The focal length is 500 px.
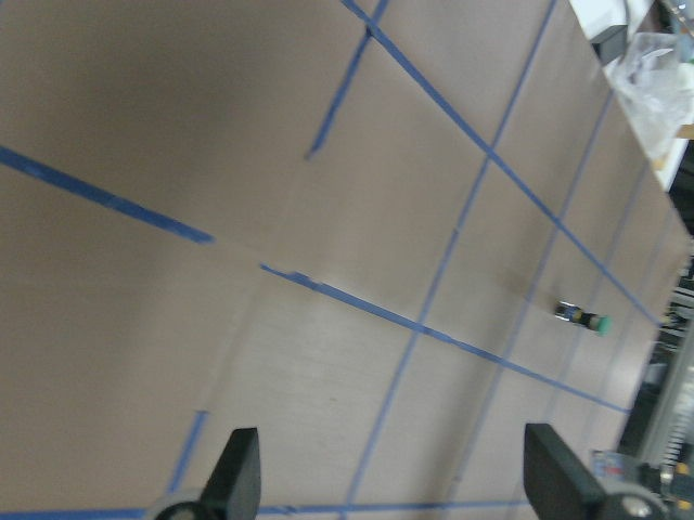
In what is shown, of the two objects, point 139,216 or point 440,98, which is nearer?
point 139,216

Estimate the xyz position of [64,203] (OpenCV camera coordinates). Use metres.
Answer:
(-0.198, -0.041, 0.349)

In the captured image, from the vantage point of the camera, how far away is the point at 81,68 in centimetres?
34.4

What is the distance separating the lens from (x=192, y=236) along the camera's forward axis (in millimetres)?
372

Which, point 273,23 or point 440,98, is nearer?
point 273,23

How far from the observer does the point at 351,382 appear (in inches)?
16.83

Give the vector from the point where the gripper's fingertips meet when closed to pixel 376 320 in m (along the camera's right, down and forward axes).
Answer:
(0.010, -0.008, 0.267)

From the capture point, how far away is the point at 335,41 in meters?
0.384

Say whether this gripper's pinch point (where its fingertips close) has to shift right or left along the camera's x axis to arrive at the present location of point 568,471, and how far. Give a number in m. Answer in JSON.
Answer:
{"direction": "right", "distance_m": 0.042}

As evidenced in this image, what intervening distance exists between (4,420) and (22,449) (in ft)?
0.079

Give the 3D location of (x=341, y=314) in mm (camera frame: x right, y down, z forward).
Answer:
(-7, 43, 412)

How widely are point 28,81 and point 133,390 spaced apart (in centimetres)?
22.7

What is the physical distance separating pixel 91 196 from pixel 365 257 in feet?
0.681

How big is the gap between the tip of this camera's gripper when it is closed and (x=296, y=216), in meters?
0.253

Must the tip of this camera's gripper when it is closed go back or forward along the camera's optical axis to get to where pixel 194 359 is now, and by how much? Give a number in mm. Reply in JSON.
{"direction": "forward", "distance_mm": 222}

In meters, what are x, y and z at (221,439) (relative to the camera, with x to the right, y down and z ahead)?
(-0.100, 0.139, 0.394)

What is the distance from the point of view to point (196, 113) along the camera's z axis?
0.365m

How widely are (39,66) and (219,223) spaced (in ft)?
0.515

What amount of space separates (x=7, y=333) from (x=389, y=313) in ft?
0.938

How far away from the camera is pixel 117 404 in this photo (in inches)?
14.65

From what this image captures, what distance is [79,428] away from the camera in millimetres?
368

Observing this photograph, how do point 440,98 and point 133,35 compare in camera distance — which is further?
point 440,98

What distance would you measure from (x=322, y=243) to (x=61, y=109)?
20.5 cm

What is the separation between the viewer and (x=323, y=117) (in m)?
0.387

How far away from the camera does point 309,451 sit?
0.421 m
